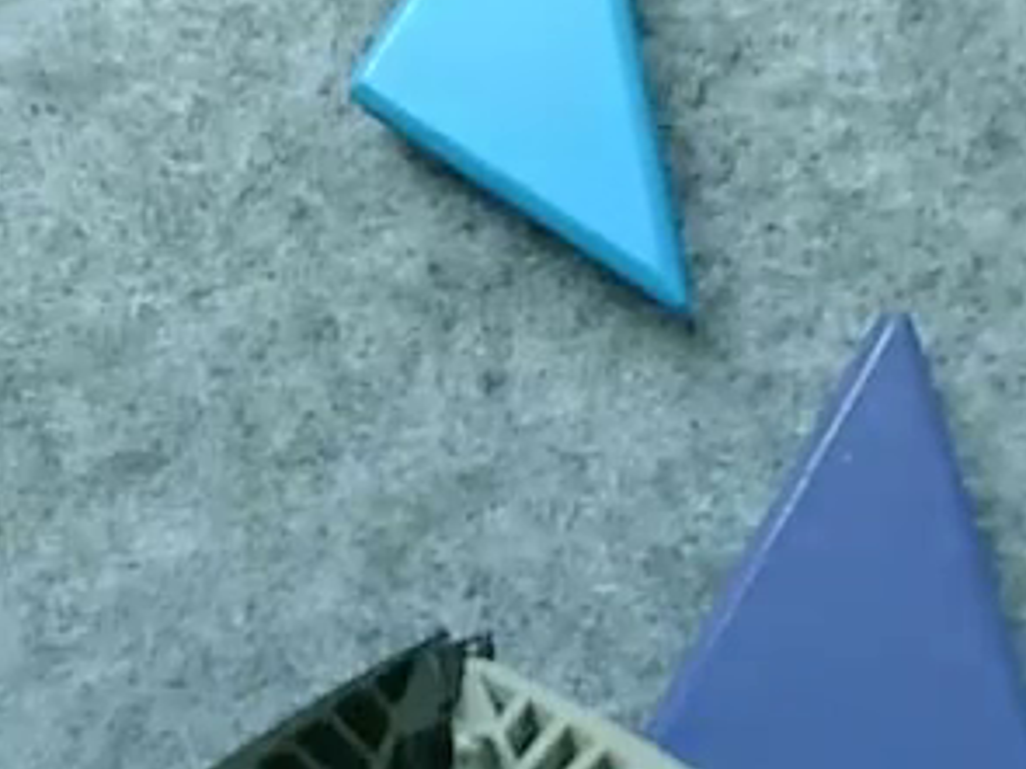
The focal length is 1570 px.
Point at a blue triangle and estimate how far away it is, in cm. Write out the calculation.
Pixel: (502, 64)
Edges: (351, 89), (634, 33)
Apparent span = √((634 − 351)² + (89 − 33)²) = 288 px
Actual span ≈ 2.4 cm
Depth = focal length × actual span / apparent span = 1570 × 2.4 / 288 = 13.1 cm
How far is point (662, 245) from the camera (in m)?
0.125
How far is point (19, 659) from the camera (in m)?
0.144
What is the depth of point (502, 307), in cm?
13.7
